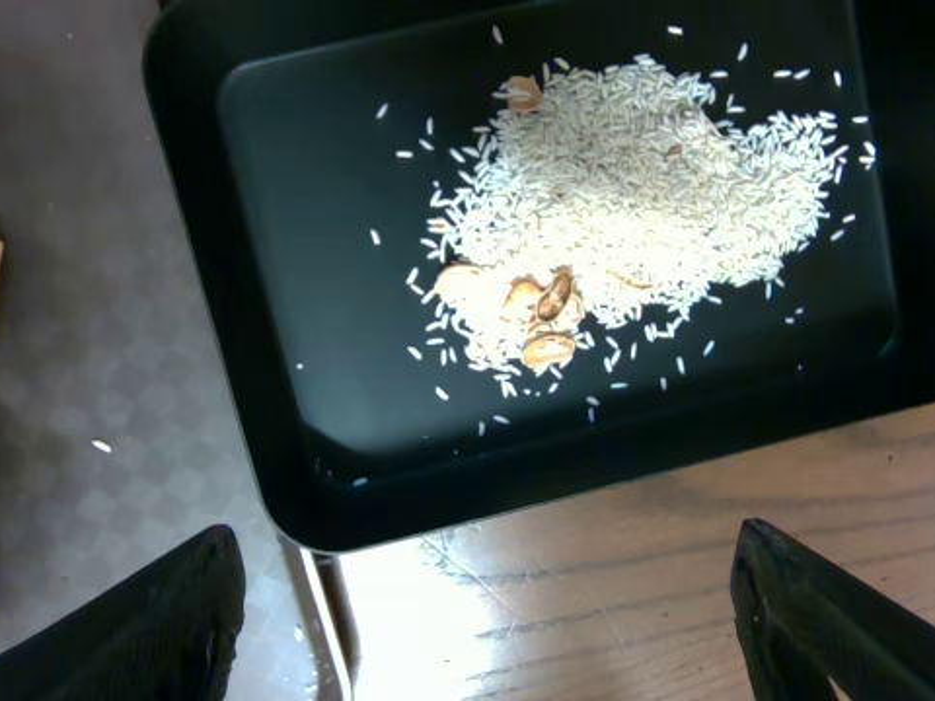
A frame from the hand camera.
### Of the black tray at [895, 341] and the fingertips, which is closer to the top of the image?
The black tray at [895, 341] is nearer the top of the image than the fingertips.

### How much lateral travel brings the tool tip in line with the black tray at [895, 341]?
The lateral move that lines the hand up with the black tray at [895, 341] is 0.18 m right.

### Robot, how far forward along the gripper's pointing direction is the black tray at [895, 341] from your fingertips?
Only counting the approach direction, the black tray at [895, 341] is forward of the fingertip plane by 0.17 m.

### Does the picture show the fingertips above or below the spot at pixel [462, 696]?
In the picture, the fingertips are above the spot at pixel [462, 696].

